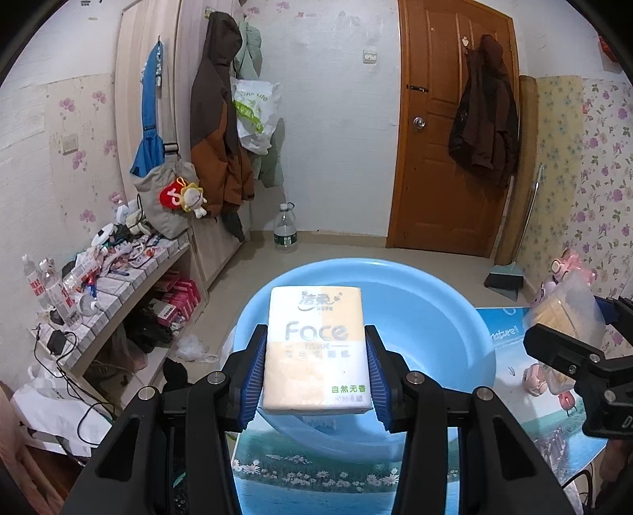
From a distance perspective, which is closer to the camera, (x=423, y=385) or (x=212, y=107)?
(x=423, y=385)

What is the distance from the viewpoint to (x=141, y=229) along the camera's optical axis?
838 mm

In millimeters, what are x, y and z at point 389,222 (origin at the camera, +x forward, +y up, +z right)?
(1590, 314, 505)

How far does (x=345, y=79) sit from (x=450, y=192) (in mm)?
993

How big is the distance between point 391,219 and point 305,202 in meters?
0.595

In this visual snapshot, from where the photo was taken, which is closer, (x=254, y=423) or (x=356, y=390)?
(x=356, y=390)

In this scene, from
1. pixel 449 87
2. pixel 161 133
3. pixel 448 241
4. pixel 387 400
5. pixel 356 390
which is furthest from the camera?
pixel 448 241

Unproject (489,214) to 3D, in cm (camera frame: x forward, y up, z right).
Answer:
(142.2, 39.3, 127.8)

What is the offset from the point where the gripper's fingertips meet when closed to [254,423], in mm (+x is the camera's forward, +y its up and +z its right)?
(85, -130, -65)

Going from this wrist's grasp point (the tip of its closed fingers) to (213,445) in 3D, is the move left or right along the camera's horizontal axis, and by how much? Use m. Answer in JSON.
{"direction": "left", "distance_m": 0.026}

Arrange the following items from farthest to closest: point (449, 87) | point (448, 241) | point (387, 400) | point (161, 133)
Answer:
point (448, 241) → point (449, 87) → point (161, 133) → point (387, 400)

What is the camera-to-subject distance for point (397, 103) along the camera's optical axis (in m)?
1.162

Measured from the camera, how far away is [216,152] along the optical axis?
2.712 ft

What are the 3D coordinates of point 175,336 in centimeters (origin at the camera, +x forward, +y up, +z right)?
(89.1, -29.4, -60.3)

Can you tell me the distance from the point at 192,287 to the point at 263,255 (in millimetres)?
626

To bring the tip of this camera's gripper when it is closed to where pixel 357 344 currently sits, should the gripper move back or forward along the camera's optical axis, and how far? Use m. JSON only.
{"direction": "back", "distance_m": 0.029}

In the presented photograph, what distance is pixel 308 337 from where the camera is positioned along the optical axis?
104 millimetres

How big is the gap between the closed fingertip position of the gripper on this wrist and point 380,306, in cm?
20.7

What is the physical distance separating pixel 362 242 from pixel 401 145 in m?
0.728

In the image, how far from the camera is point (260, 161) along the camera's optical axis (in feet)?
3.733

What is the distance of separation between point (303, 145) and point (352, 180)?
0.385 meters

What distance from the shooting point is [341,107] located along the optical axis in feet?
4.022

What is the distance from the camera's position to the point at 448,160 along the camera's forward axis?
1288 millimetres

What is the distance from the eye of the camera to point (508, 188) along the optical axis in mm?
1266

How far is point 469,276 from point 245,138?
5.099 feet

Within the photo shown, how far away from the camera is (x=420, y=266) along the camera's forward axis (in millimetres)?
1509

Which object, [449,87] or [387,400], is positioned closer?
[387,400]
